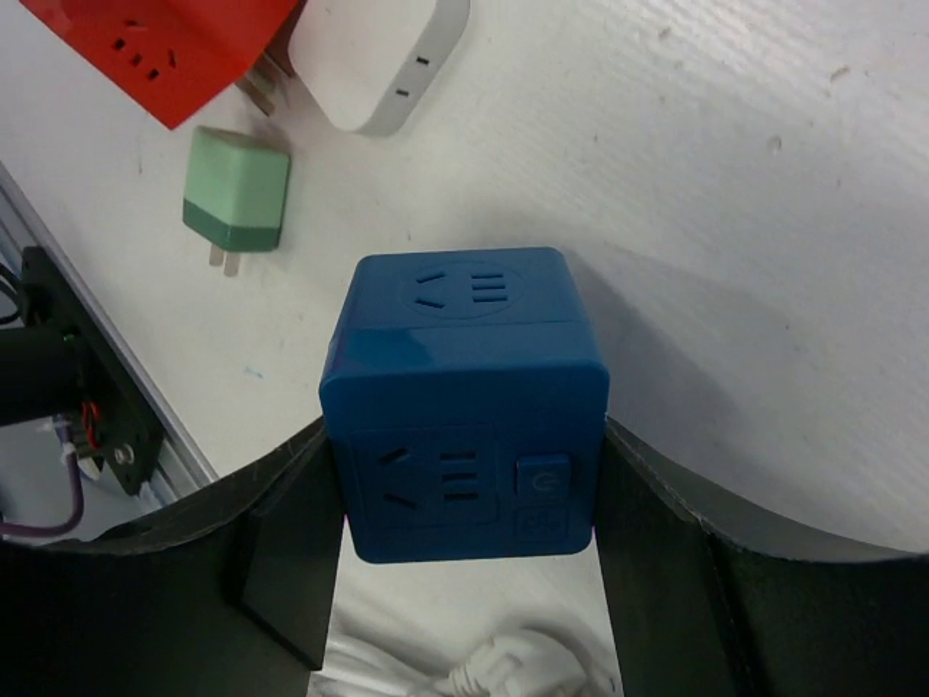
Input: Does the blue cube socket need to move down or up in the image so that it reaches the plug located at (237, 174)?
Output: up
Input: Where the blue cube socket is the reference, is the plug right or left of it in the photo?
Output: left
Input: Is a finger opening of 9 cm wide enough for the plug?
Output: Yes.
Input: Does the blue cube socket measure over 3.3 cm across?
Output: Yes.
